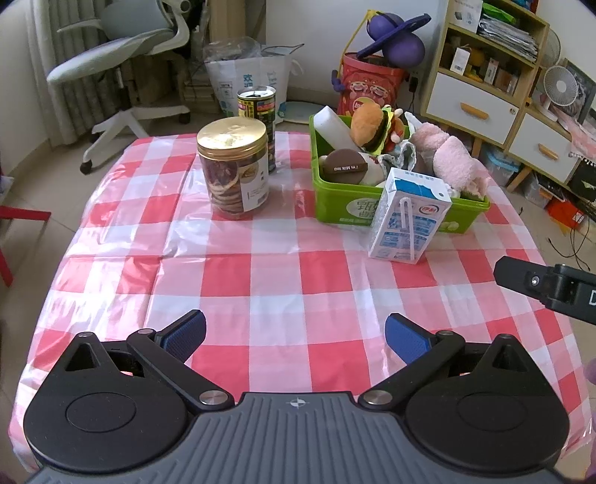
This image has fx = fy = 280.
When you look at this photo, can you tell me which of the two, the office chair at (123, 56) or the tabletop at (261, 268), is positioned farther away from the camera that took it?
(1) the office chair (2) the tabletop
1
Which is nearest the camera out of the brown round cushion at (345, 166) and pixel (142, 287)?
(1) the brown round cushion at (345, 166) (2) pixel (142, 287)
2
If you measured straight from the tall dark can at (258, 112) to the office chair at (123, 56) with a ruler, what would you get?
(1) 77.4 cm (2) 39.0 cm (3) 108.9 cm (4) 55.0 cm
1
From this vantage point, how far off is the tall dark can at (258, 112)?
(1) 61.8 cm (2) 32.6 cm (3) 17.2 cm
2
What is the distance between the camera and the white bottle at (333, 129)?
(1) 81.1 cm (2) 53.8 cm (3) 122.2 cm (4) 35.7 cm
4
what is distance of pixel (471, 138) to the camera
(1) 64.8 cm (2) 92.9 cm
2
